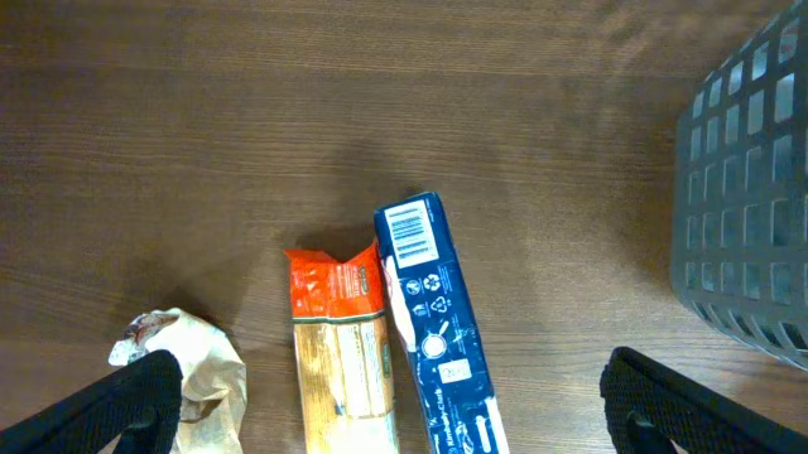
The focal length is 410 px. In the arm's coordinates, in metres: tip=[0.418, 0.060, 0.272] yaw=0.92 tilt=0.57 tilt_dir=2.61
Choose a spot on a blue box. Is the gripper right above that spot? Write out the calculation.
Blue box: pixel (431, 304)
Spot straight below the gripper: (423, 304)
Offset right in the image ≈ 0.005 m
Offset up in the image ≈ 0.000 m
Image right, in the arm's axes = (cos(yaw), sin(yaw)) = (cos(0.92), sin(0.92)) = (0.606, 0.796)
Image up, in the arm's axes = (-sin(yaw), cos(yaw)) = (-0.796, 0.606)
Move = offset right * image right + offset up * image up = 0.005 * (0.606, 0.796) + 0.000 * (-0.796, 0.606) = (0.003, 0.004) m
Goal = tip + move = (0.418, 0.060) + (0.003, 0.004) = (0.421, 0.064) m
Length of the move = sqrt(0.003^2 + 0.004^2) = 0.005 m
Lined up (within 0.02 m)? 0.005 < 0.02, so yes
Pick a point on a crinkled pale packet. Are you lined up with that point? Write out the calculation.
Crinkled pale packet: pixel (167, 329)
Spot straight below the gripper: (423, 304)
Offset right in the image ≈ -0.205 m
Offset up in the image ≈ -0.026 m
Image right, in the arm's axes = (cos(yaw), sin(yaw)) = (cos(0.92), sin(0.92)) = (0.606, 0.796)
Image up, in the arm's axes = (-sin(yaw), cos(yaw)) = (-0.796, 0.606)
Move = offset right * image right + offset up * image up = -0.205 * (0.606, 0.796) + (-0.026) * (-0.796, 0.606) = (-0.104, -0.179) m
Goal = tip + move = (0.418, 0.060) + (-0.104, -0.179) = (0.314, -0.119) m
Length of the move = sqrt((-0.104)^2 + (-0.179)^2) = 0.207 m
Lined up (within 0.02 m)? 0.207 >= 0.02, so no
